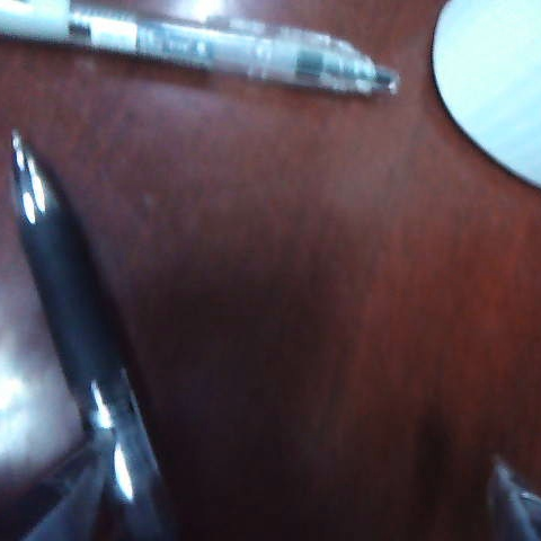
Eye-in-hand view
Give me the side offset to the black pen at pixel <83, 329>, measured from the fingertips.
Best guess: 4.8 cm to the left.
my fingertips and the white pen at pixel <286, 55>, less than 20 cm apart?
Yep
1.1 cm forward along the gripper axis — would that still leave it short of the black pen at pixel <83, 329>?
Yep
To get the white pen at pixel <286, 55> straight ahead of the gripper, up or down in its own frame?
The gripper should go up.
